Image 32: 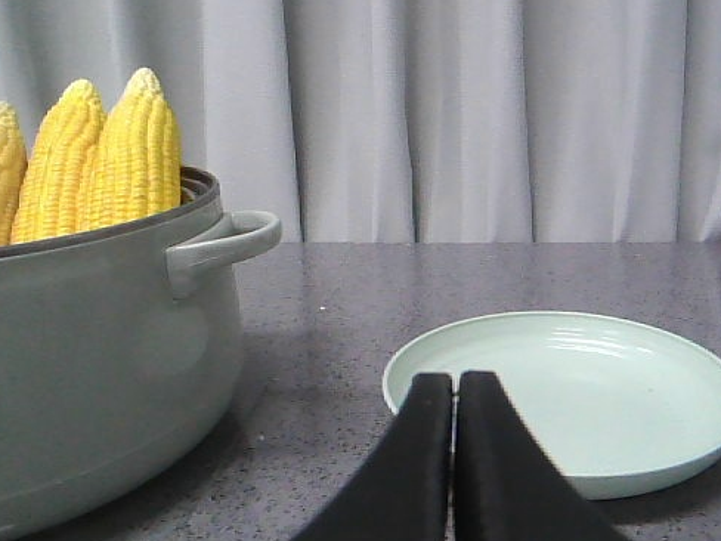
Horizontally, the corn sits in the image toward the left.
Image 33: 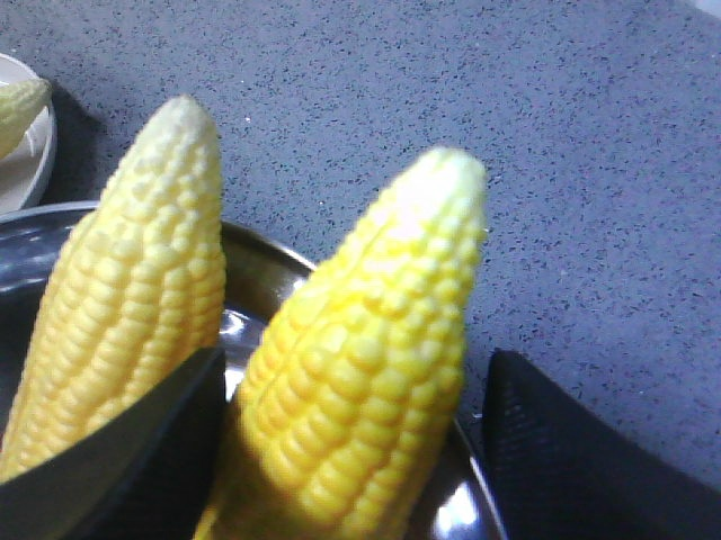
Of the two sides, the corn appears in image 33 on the left.
